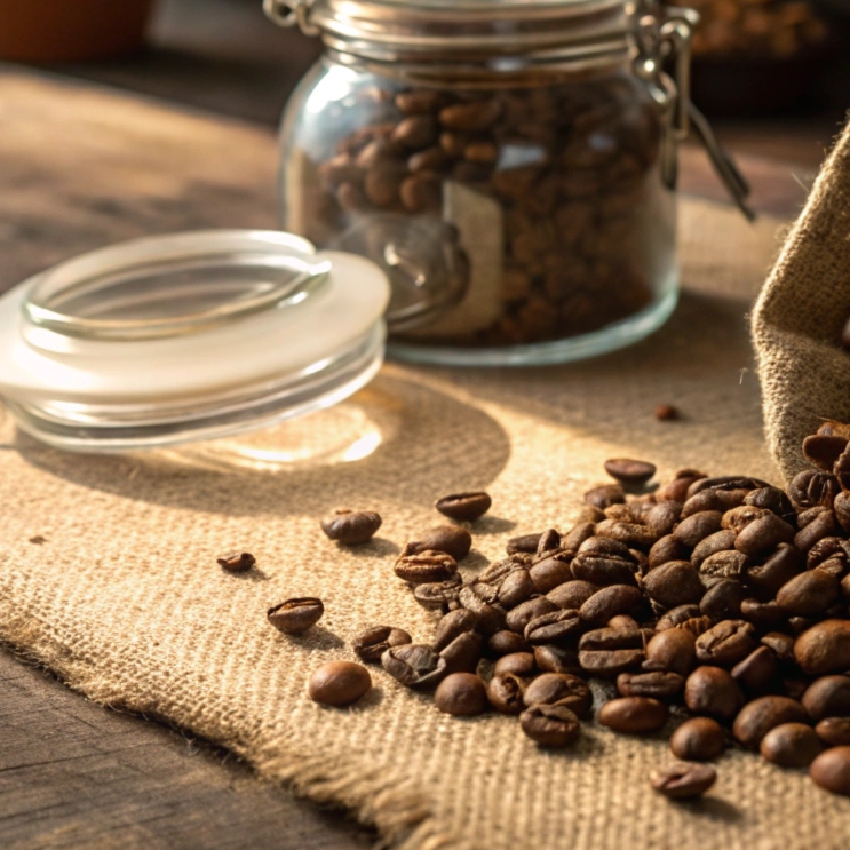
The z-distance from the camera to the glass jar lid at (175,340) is 608mm.
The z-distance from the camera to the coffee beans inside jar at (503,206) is 653mm.
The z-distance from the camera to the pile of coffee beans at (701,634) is 527mm.
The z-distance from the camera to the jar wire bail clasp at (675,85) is 697mm.
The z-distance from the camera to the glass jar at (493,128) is 653mm.
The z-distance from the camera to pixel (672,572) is 537mm.
